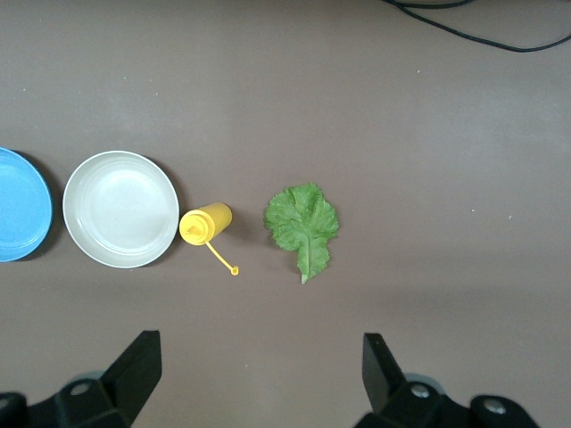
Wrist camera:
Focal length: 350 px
For the fingers to point right at the yellow squeeze bottle, the wrist-cam view says move up.
Relative to the jaws, the side-to-side position of the green lettuce leaf is 4 centimetres to the right.
To grasp the yellow squeeze bottle, the jaws have to slide left.
The camera's distance to the green lettuce leaf comes out to 58 centimetres.
